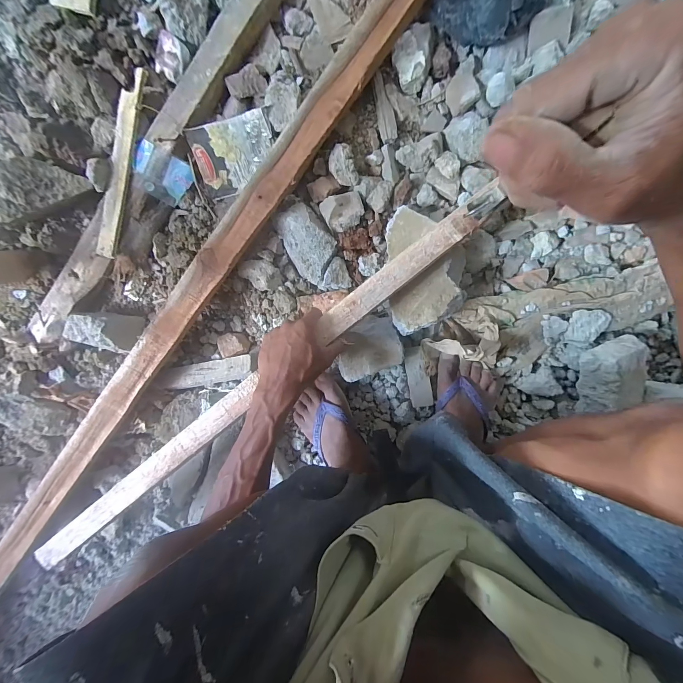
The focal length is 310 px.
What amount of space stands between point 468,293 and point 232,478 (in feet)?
1.623

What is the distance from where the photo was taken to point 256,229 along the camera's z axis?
1.680 ft

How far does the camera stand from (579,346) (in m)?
0.540

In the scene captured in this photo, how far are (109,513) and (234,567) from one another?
1.377 feet

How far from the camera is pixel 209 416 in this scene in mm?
473

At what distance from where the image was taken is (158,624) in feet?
0.553

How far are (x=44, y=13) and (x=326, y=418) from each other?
2.529ft

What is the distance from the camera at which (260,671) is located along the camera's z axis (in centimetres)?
18.0

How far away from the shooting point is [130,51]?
50.1 cm

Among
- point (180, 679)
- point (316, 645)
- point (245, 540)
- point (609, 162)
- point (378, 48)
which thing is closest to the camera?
point (609, 162)

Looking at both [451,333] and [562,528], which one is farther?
[451,333]

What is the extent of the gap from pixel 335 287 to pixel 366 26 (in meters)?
0.380

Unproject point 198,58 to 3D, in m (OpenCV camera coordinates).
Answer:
(-0.227, -0.450, 0.499)

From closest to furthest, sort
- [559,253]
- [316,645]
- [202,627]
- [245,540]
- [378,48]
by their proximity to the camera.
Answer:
[202,627] → [316,645] → [245,540] → [378,48] → [559,253]

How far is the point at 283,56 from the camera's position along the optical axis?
0.525m

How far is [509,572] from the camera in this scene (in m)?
0.233

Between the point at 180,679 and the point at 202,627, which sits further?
the point at 202,627

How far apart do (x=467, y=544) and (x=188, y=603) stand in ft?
0.678

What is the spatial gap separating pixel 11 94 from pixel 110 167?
0.182m

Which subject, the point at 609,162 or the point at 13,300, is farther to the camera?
the point at 13,300

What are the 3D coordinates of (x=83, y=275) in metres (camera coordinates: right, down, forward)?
(-0.477, -0.123, 0.582)

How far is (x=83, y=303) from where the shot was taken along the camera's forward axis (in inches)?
23.14

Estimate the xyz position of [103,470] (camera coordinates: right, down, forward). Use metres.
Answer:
(-0.496, 0.269, 0.654)
